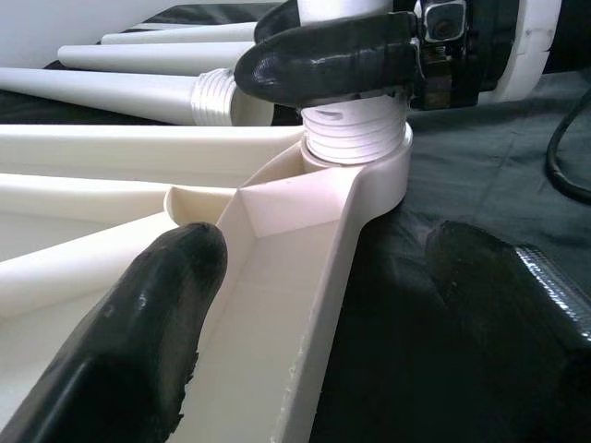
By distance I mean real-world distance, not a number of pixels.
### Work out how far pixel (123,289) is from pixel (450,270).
73 mm

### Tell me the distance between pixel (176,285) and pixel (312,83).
98 mm

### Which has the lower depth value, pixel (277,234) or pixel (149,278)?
pixel (149,278)

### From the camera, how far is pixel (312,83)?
138 mm

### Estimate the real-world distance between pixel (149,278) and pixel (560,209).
235 mm

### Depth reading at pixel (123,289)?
64 mm

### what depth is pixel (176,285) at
69 mm

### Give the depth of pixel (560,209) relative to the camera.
215 mm

